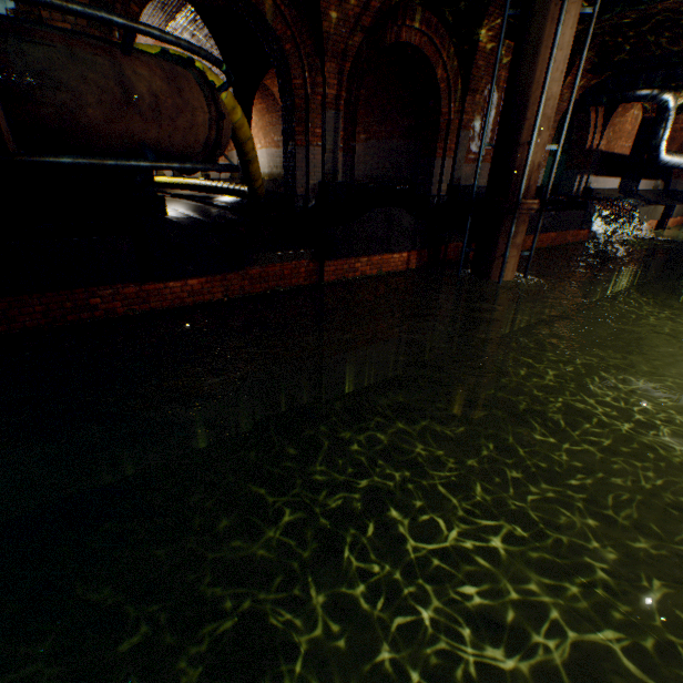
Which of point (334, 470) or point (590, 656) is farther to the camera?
point (334, 470)

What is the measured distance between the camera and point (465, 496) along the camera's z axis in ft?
24.7

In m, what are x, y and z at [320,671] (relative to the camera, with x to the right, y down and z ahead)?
(-0.29, 4.54, 4.82)

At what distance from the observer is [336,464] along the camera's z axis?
7893 mm

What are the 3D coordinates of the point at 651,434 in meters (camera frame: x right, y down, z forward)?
(8.65, 2.59, 9.91)

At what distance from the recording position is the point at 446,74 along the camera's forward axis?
10.2 m

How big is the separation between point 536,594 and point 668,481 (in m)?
5.06

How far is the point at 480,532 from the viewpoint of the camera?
6817 mm

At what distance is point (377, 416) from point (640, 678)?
6018 millimetres

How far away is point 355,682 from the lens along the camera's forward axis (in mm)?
4775

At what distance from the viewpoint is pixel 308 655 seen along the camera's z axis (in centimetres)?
497

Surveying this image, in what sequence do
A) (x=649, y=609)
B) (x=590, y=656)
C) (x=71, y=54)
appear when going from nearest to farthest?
(x=71, y=54), (x=590, y=656), (x=649, y=609)

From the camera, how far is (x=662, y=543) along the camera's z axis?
22.4ft

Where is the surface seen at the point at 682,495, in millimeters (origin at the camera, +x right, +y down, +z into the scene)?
(7641, 3451, 7941)

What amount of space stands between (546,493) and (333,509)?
4810 millimetres

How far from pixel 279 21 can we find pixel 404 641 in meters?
11.5

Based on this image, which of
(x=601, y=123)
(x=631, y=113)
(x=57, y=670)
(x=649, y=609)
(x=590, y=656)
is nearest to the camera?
(x=57, y=670)

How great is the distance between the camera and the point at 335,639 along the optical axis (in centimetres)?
523

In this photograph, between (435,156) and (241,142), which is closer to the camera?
(241,142)

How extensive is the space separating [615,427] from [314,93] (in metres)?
11.6

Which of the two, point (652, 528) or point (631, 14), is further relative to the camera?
point (631, 14)

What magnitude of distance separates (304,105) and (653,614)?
38.2 feet

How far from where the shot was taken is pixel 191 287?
600 centimetres
